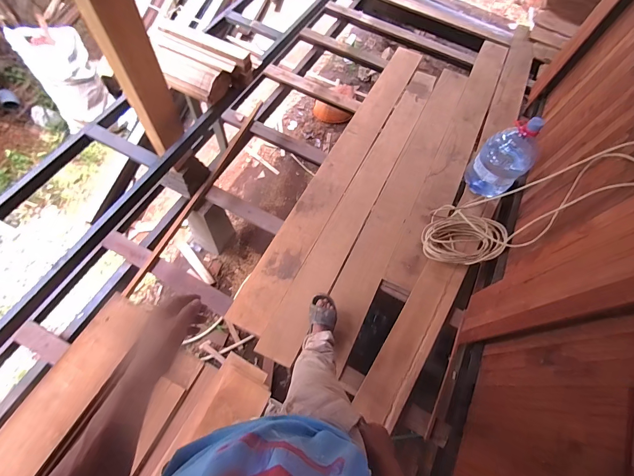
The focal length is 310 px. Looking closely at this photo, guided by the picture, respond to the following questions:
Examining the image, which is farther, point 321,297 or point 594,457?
point 321,297

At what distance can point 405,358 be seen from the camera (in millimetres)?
1338

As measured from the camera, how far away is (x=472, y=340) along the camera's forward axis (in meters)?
1.304

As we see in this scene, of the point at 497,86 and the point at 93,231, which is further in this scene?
the point at 497,86

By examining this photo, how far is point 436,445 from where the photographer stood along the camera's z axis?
4.129ft

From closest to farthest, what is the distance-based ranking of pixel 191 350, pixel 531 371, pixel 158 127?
pixel 531 371, pixel 158 127, pixel 191 350

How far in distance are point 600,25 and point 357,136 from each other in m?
1.268

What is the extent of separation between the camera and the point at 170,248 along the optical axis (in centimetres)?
227.5

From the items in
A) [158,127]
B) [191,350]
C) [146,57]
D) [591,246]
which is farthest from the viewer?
[191,350]

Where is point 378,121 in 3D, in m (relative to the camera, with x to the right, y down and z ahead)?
(0.381, -0.724, 1.944)

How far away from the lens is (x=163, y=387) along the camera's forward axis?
1.190 m

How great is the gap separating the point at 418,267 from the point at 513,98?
1.446 m

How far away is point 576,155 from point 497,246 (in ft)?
1.600

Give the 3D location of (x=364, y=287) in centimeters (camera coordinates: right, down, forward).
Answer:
(23.0, 24.1, 150.4)

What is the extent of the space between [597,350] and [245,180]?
2413 mm

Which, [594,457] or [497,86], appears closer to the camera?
[594,457]

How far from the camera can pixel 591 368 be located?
79.2cm

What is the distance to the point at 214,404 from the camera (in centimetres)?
118.6

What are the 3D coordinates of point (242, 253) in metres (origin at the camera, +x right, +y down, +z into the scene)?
(-0.566, 0.115, 2.351)

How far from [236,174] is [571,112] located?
7.301ft

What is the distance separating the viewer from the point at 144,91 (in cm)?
116.3

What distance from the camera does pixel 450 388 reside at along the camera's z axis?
4.561ft

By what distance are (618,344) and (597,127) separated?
0.939 meters
